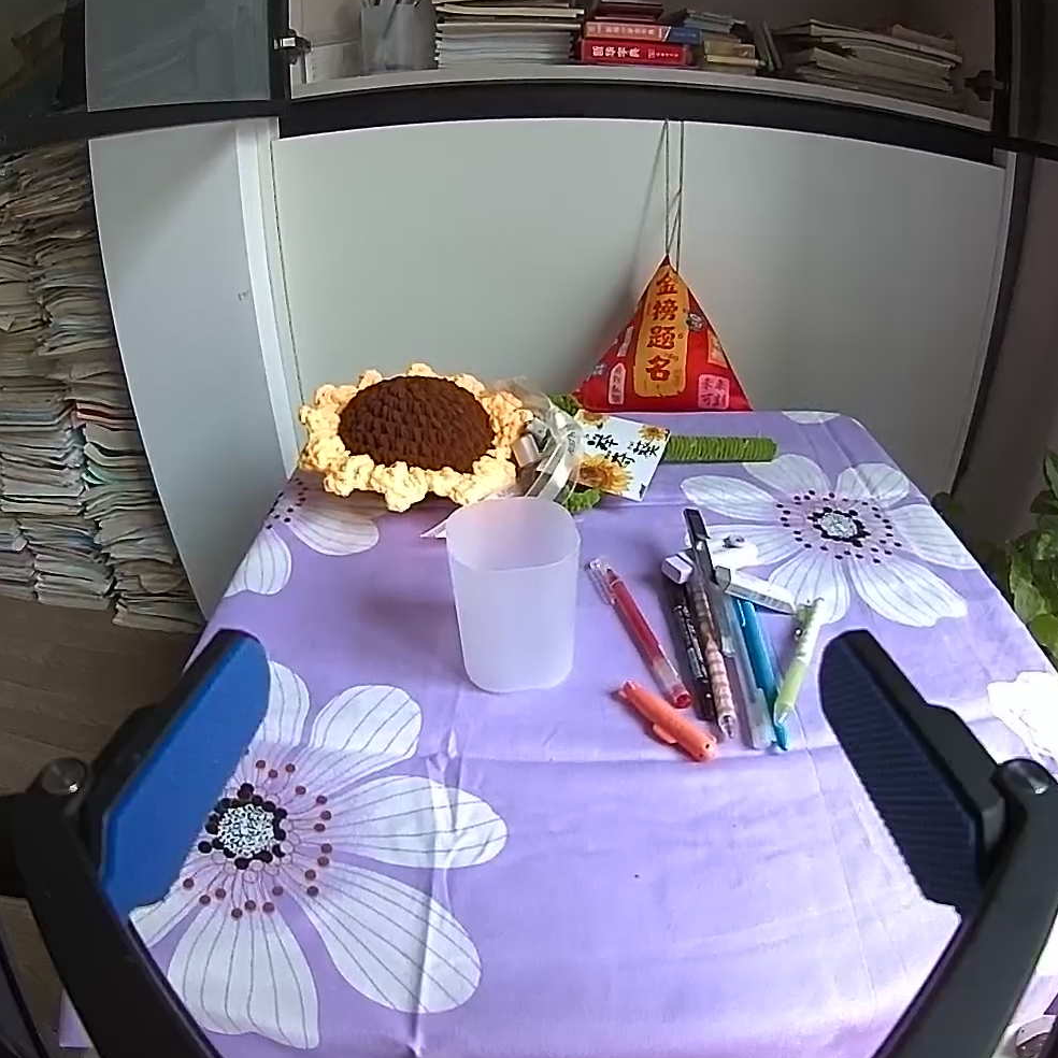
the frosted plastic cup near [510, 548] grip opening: 0.064 metres
